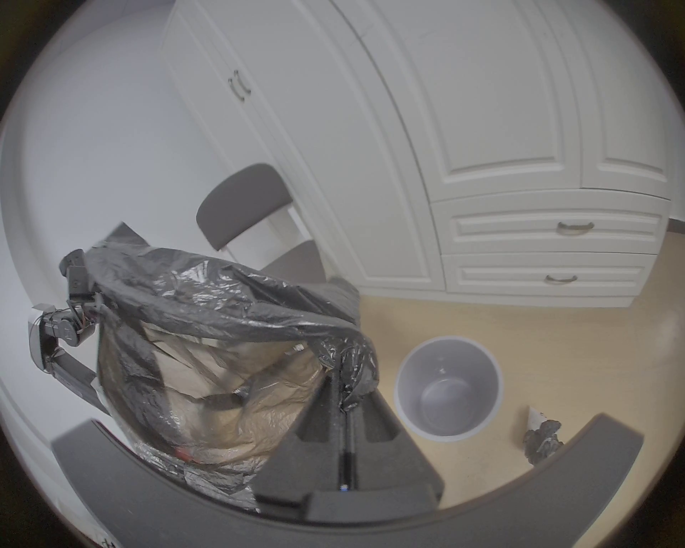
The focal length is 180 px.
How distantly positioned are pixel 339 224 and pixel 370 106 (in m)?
0.411

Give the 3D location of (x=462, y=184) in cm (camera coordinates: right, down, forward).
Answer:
(29.4, -22.1, 37.4)

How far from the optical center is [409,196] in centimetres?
47.5

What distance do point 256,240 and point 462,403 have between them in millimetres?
1134

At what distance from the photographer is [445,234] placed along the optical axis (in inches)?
19.60

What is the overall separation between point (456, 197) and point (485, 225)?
0.369 feet

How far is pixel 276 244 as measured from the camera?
1.015 meters

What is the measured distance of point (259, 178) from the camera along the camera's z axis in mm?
592

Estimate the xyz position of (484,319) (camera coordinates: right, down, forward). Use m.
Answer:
(0.527, 0.167, 0.568)

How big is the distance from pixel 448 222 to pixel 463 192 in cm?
10.0

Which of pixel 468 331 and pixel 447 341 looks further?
pixel 468 331

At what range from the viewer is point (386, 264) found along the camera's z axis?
72.6 centimetres

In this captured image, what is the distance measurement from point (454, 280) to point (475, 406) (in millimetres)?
414

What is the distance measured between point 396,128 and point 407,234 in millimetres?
314

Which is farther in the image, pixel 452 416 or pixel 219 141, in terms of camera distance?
pixel 219 141

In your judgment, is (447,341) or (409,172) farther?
(409,172)

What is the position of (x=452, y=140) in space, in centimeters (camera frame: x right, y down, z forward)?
(24.5, -29.9, 31.5)

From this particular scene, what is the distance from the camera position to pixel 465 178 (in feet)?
1.186

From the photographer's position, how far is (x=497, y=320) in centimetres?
53.7

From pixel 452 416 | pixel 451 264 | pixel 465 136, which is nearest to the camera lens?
pixel 465 136

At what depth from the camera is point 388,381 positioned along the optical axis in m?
0.594

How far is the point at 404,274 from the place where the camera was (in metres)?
0.713

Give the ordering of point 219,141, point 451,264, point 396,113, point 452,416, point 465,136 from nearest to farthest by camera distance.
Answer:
point 465,136, point 396,113, point 452,416, point 451,264, point 219,141
